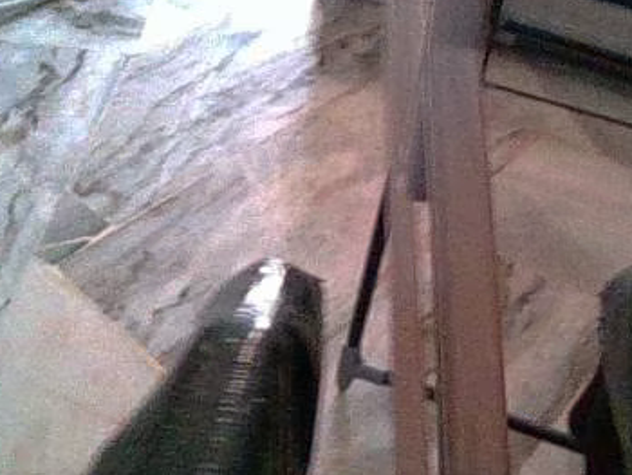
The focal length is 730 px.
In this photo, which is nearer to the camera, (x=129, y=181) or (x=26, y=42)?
(x=129, y=181)

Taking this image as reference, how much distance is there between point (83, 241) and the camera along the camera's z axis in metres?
0.98

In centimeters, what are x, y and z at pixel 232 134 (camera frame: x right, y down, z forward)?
(-12.1, -15.2, 111.5)

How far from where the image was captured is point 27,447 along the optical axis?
0.80 meters

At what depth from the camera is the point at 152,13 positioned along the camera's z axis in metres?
1.30

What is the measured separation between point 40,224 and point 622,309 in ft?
3.20

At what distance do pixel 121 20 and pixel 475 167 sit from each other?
125.4 cm

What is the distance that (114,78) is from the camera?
118.3 cm

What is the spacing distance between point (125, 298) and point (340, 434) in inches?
12.29

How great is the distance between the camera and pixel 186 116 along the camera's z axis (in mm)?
1136

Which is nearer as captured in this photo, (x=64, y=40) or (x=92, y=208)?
(x=92, y=208)

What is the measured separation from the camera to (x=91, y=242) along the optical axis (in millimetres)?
974

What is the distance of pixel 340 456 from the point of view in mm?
794

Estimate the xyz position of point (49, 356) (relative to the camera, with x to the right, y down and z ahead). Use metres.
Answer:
(-0.297, 0.135, 0.869)

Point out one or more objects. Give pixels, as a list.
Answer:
- thin pinkish bar (445, 268)

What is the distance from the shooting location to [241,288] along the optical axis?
9.3 cm

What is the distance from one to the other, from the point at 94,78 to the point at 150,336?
48.8 cm
